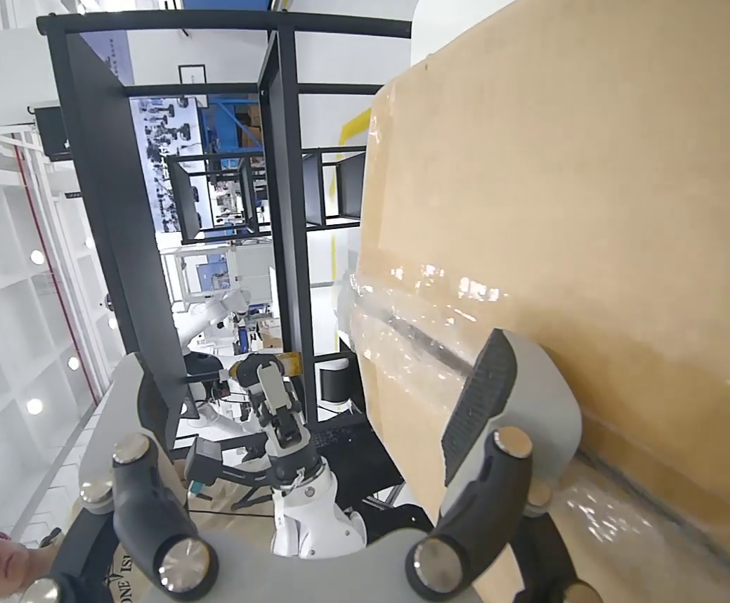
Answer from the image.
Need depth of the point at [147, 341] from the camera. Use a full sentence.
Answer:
Along the camera's viewing axis, the point at [147, 341] is 64.5 centimetres out.
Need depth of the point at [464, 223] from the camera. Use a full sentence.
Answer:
Along the camera's viewing axis, the point at [464, 223] is 13.8 centimetres out.
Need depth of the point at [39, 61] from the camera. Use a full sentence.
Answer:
Along the camera's viewing axis, the point at [39, 61] is 243.1 centimetres out.
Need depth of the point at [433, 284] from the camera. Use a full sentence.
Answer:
Along the camera's viewing axis, the point at [433, 284] is 15.9 centimetres out.
